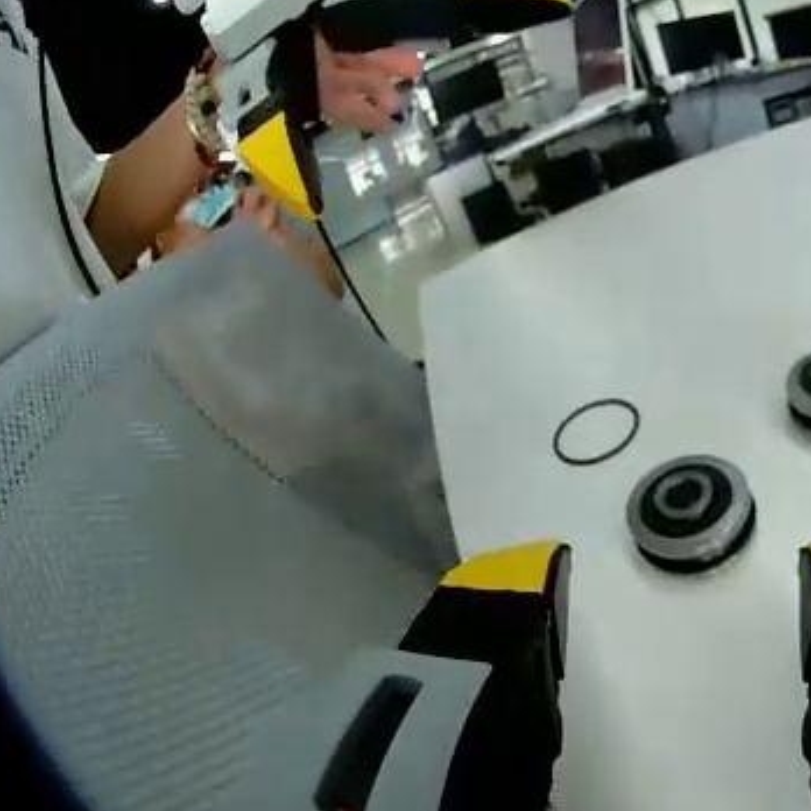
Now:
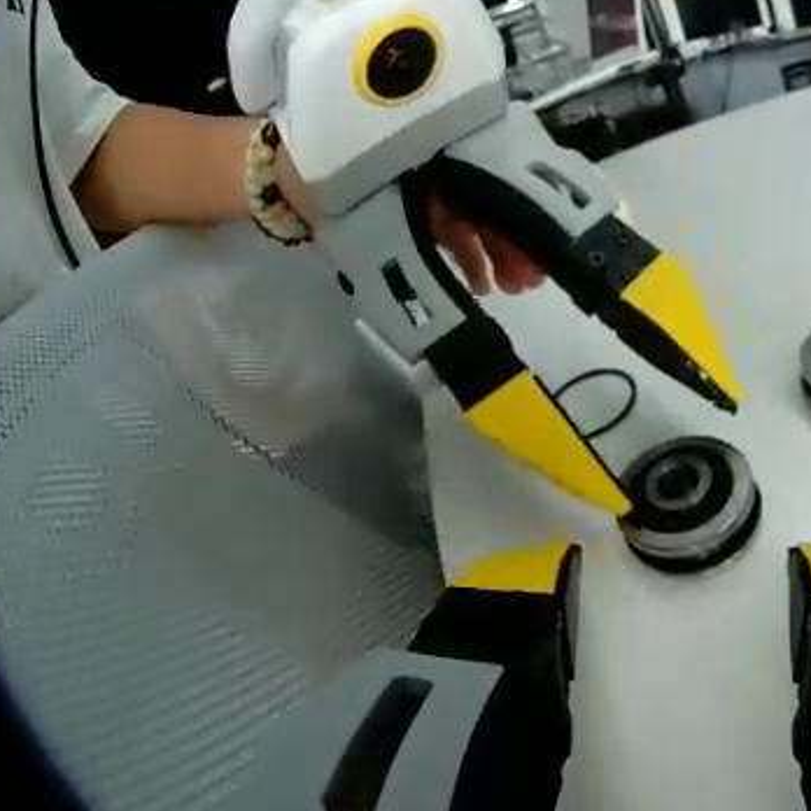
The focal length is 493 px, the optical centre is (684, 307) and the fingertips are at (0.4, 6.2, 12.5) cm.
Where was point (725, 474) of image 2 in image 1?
[725, 487]
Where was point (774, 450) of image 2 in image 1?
[766, 467]
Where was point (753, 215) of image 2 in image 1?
[741, 252]
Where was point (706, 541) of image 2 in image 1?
[709, 544]
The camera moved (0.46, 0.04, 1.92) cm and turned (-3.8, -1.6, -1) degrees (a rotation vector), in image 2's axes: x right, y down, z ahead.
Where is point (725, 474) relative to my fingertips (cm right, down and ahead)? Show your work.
Match in image 1: (725, 487)
Lens distortion: too large to triangulate
Depth by eye ~ 13.2 cm
Right of the camera ~ 1.2 cm
Down from the camera ~ 4.7 cm
From the fingertips = (right, down, depth) - fingertips = (1.2, 4.7, 13.2) - (0.4, 6.2, 12.5) = (0.8, -1.5, 0.7) cm
If I closed now, would that point be between the fingertips? maybe
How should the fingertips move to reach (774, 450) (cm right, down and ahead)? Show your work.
Match in image 1: (766, 467)
Lens distortion: too large to triangulate
Depth by eye ~ 15.9 cm
Right of the camera ~ 3.0 cm
Down from the camera ~ 4.8 cm
From the fingertips = (right, down, depth) - fingertips = (3.0, 4.8, 15.9) - (0.4, 6.2, 12.5) = (2.6, -1.4, 3.4) cm
If I closed now, would that point be between the fingertips? no
